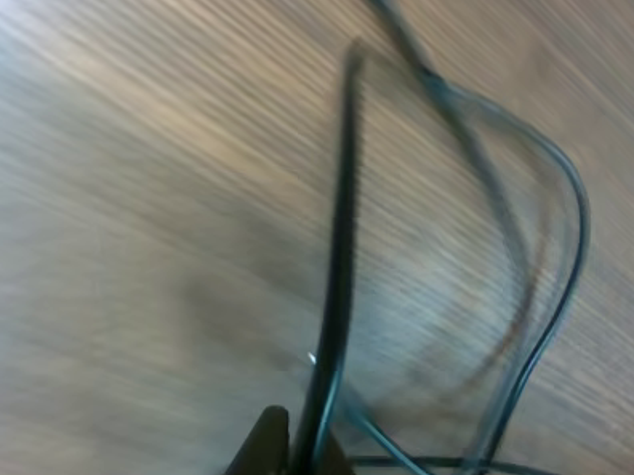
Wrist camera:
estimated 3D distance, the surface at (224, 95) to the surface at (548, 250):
138 mm
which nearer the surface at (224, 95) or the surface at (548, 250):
the surface at (224, 95)
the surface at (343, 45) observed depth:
155 mm
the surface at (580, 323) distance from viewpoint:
221 mm
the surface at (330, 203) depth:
163 mm
